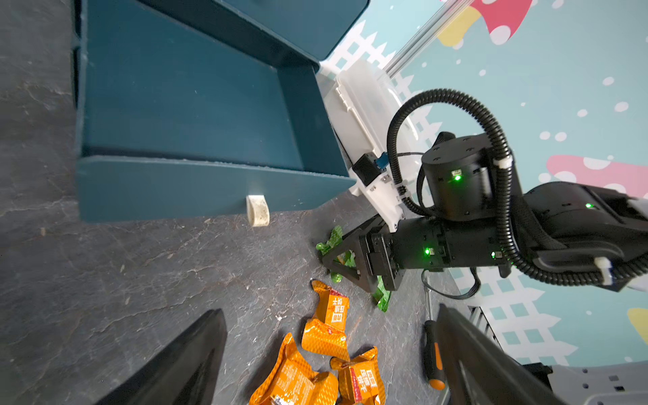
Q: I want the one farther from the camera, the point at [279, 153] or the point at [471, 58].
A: the point at [471, 58]
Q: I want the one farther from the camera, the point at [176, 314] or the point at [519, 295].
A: the point at [519, 295]
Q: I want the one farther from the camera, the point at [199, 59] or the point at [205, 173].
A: the point at [199, 59]
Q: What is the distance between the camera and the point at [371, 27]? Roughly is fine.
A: about 24 in
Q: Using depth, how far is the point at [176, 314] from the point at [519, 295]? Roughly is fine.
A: about 29 in
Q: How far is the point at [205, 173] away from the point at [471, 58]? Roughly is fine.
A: about 30 in
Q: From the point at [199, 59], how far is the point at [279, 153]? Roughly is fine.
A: about 5 in
